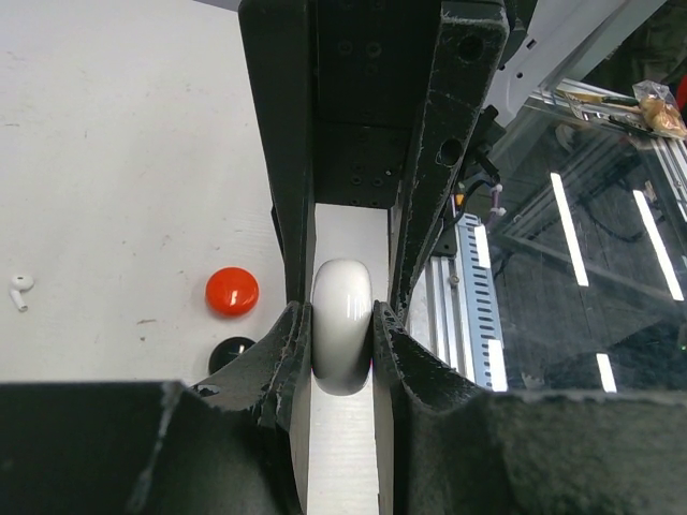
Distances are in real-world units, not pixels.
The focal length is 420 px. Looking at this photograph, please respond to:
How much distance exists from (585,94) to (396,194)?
2.440ft

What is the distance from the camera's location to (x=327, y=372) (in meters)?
0.133

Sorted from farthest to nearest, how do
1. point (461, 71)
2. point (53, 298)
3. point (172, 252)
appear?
point (172, 252)
point (53, 298)
point (461, 71)

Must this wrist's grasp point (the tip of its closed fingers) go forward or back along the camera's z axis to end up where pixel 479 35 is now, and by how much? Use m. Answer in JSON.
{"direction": "back", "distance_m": 0.025}

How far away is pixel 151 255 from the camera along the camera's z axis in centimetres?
40.8

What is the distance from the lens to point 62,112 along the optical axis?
458 mm

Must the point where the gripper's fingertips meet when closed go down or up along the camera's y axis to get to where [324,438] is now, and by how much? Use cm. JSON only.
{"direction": "down", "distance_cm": 13.8}

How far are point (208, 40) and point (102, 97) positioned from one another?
173 mm

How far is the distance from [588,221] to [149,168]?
1.921 ft

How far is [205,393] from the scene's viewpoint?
0.235 feet

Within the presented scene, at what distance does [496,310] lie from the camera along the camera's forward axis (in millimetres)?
487

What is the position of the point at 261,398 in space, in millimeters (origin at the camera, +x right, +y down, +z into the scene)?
(-13, 22, 68)

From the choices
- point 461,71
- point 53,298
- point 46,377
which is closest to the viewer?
point 461,71

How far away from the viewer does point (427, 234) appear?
155mm

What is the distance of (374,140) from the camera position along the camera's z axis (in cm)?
17.5

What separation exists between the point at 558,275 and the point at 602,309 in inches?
2.71

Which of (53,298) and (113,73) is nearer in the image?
(53,298)

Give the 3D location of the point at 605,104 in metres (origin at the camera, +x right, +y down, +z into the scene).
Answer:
(0.480, -0.288, 0.762)

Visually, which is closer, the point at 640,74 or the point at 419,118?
the point at 419,118

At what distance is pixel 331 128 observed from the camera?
0.563ft

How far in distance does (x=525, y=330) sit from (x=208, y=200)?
1.265 ft

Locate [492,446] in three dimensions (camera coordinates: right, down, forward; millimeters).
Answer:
(11, 14, 31)

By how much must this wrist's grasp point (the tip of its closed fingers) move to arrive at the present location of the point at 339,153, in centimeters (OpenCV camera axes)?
(-0.2, -6.5, 3.3)

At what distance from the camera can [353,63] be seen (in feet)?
0.487

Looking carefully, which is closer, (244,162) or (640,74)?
(244,162)

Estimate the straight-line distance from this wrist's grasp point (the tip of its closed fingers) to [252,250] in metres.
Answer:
0.307

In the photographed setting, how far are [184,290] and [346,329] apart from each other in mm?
309
